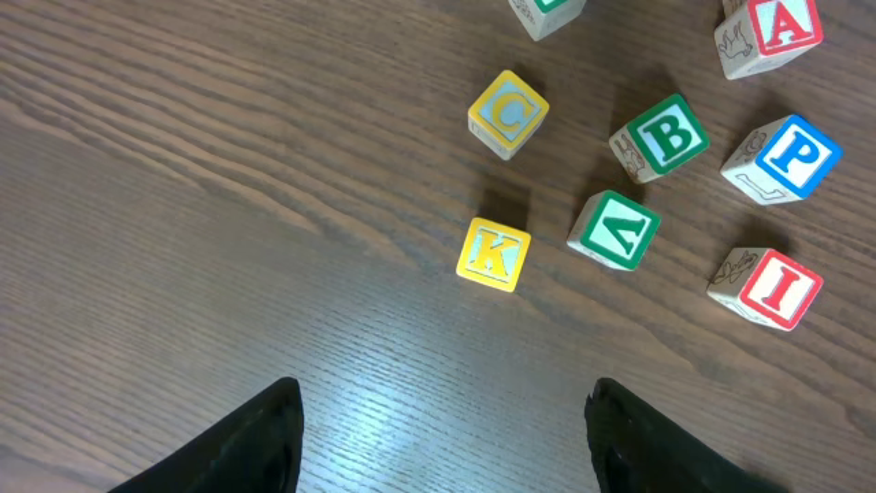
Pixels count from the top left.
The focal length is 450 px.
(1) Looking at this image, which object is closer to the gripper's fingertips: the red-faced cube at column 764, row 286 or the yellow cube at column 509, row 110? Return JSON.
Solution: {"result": "yellow cube"}
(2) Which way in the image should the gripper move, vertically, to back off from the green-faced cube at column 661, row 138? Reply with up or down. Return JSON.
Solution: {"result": "down"}
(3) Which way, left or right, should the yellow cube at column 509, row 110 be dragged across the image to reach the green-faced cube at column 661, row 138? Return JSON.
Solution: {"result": "right"}
